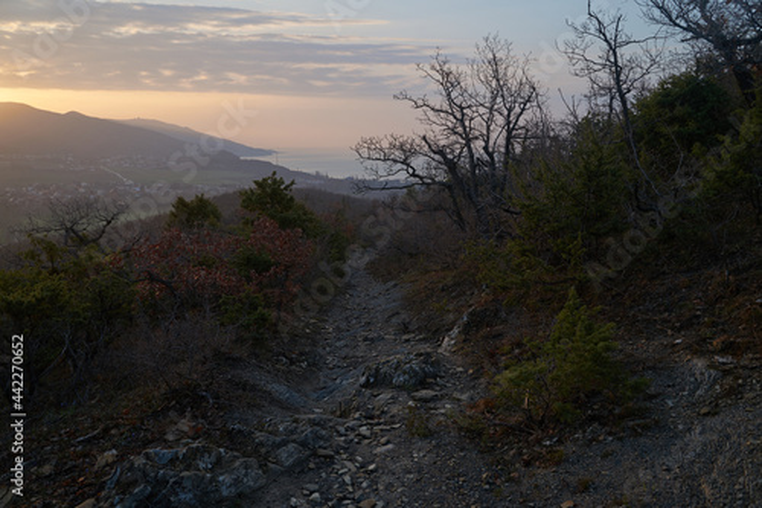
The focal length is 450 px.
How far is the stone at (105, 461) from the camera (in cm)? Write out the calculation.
Endpoints: (95, 463), (117, 453)
Actual size ≈ 30.7 cm
Apparent size = √((117 − 95)² + (463 − 453)²) = 24 px
Depth = focal length × actual size / apparent size = 450 × 30.7 / 24 = 575.6 cm
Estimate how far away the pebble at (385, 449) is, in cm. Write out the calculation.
Endpoints: (373, 452), (395, 446)
Actual size ≈ 31.6 cm
Apparent size = √((395 − 373)² + (452 − 446)²) = 23 px
Depth = focal length × actual size / apparent size = 450 × 31.6 / 23 = 618.3 cm
